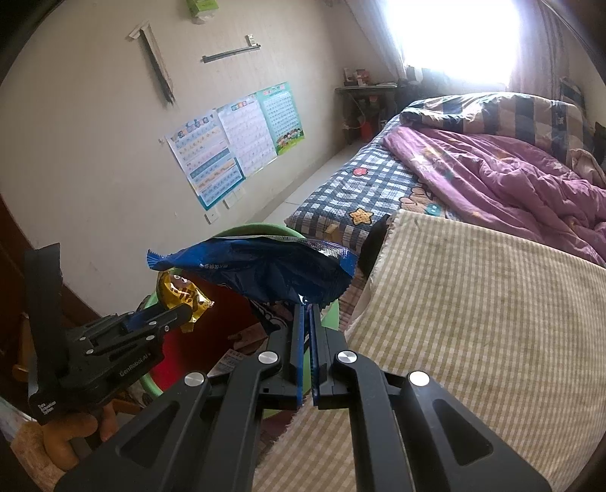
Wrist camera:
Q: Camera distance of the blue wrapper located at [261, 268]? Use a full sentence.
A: The blue wrapper located at [261, 268] is at a depth of 0.127 metres.
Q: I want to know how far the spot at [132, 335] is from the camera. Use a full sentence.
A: The camera is separated from the spot at [132, 335] by 0.127 metres.
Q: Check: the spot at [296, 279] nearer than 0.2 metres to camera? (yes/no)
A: Yes
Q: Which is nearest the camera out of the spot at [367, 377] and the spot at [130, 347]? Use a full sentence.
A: In the comparison between the spot at [367, 377] and the spot at [130, 347], the closer to the camera is the spot at [367, 377].
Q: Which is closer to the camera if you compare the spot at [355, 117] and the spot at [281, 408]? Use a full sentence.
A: Of the spot at [355, 117] and the spot at [281, 408], the lower depth value goes to the spot at [281, 408].
